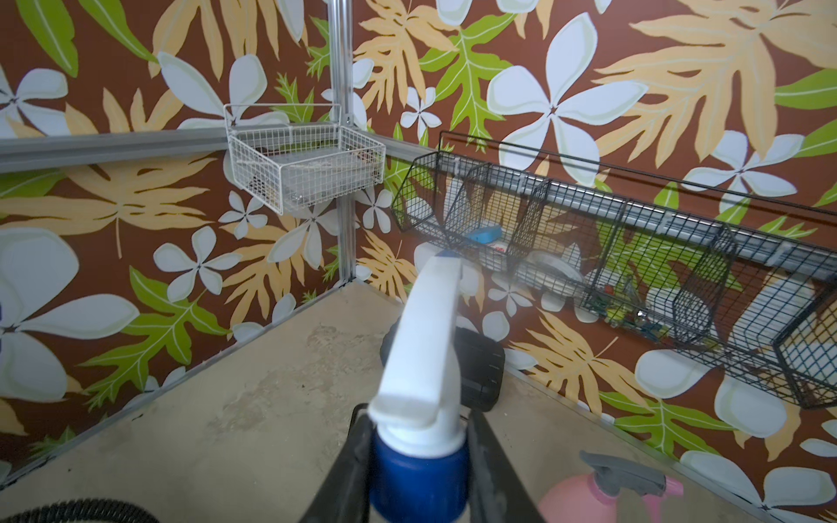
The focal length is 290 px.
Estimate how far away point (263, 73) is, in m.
0.550
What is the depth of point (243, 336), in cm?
71.5
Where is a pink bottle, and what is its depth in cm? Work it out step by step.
Position in the image: (580, 500)
Endpoints: (553, 487), (682, 487)
Apparent size = 682 − 553 = 129 px
True size ≈ 15.3 cm
Depth = focal length × true size ÷ apparent size = 290 × 15.3 ÷ 129 = 34.4 cm
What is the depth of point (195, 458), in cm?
46.3
